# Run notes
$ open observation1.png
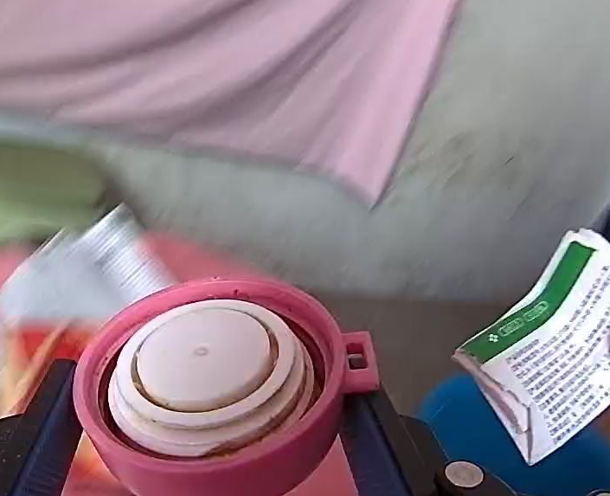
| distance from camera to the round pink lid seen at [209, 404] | 3.7 inches. |
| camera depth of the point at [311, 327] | 4.5 inches. |
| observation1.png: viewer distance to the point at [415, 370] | 52.2 inches. |
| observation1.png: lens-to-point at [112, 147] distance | 39.0 inches. |
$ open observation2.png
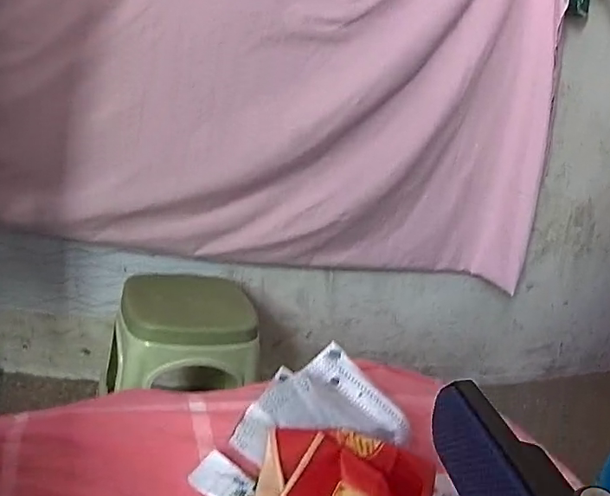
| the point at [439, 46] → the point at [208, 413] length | 36.5 inches. |
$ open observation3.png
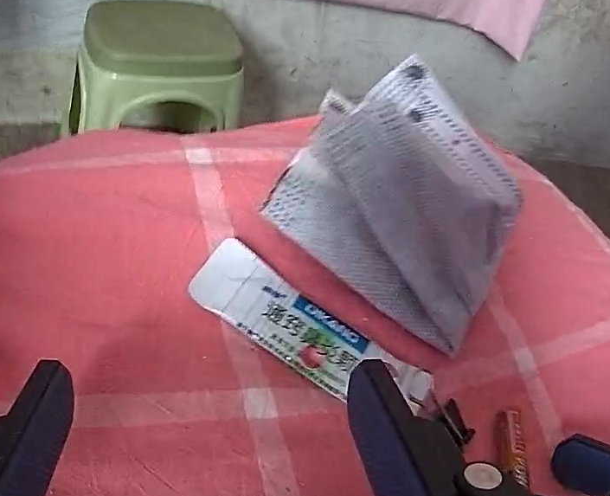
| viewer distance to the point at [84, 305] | 5.2 inches. |
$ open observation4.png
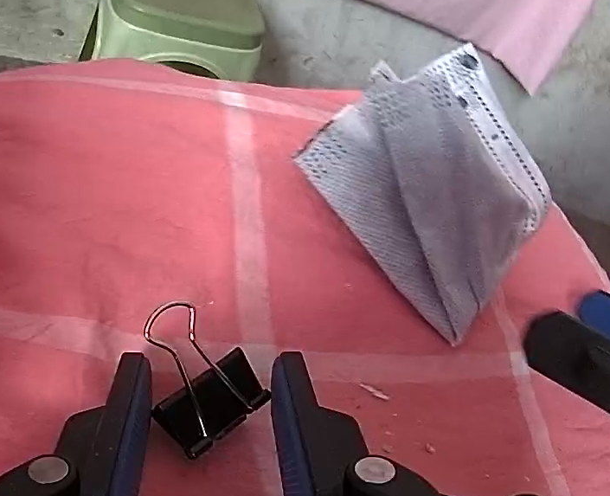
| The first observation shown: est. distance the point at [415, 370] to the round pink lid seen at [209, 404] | 51.2 inches. |
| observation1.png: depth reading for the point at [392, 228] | 57.6 inches. |
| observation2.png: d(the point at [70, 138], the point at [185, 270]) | 13.7 inches. |
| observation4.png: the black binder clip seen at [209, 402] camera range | 4.2 inches. |
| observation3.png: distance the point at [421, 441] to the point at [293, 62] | 39.6 inches. |
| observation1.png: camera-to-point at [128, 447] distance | 3.5 inches. |
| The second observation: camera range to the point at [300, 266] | 43.1 inches. |
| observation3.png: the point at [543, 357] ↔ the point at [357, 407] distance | 3.8 inches. |
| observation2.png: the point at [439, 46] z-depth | 39.4 inches. |
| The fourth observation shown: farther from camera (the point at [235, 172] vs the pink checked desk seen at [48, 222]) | The point at [235, 172]. |
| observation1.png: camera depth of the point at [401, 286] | 63.9 inches. |
